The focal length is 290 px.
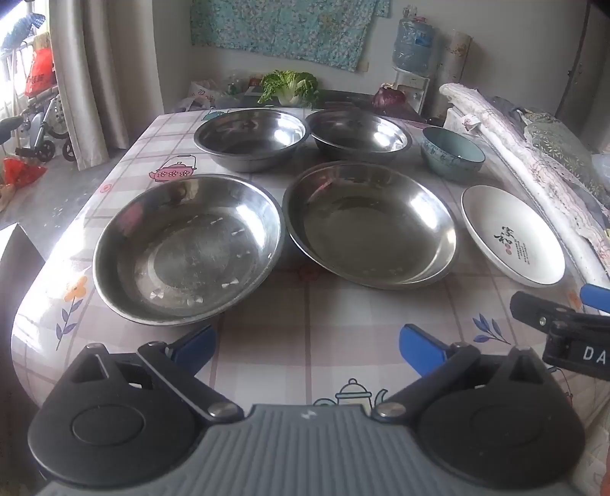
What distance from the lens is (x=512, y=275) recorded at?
261 mm

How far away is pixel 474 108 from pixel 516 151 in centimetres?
22.8

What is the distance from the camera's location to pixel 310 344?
0.231 meters

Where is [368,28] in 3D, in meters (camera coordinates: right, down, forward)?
(0.442, -1.677, 1.516)

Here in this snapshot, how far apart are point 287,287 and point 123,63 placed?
5.952ft

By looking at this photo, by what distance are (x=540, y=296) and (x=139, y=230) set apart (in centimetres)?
49.9

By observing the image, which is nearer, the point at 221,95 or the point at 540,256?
the point at 540,256

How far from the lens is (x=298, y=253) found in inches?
11.48

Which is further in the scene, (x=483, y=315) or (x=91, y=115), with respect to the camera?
(x=91, y=115)

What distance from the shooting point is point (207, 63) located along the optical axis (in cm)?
168.0

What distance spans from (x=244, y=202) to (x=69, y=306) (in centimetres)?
23.0

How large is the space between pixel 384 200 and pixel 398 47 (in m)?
1.898

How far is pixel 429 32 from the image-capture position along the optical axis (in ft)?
4.328

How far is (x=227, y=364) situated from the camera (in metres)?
0.213

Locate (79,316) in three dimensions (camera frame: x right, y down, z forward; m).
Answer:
(-0.231, 0.057, 0.215)

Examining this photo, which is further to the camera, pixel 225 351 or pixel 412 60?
pixel 412 60

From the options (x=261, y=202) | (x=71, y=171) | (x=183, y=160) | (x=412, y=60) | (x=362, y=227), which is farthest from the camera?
(x=412, y=60)

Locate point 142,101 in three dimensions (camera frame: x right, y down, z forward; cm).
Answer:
(-102.7, -99.0, 134.2)

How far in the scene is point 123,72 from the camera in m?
1.157

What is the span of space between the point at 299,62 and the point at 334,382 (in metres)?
2.191

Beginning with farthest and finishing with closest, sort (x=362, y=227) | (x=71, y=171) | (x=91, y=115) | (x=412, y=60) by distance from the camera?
(x=412, y=60)
(x=71, y=171)
(x=91, y=115)
(x=362, y=227)

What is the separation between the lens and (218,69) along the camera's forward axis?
5.676ft

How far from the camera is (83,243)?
0.279 meters
